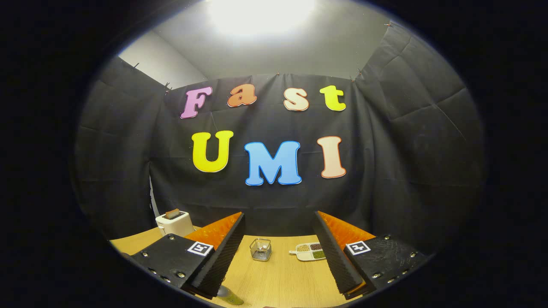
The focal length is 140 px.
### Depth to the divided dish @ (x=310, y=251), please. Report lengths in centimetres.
About 49.5 cm.

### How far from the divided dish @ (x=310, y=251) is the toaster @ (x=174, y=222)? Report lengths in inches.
Around 26.8 in.

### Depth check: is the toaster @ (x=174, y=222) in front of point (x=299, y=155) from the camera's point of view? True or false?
True.

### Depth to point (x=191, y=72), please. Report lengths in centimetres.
Close to 167.4 cm.

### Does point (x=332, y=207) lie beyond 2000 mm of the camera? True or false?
False.

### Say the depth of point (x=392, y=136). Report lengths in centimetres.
I'd estimate 55.3 cm.

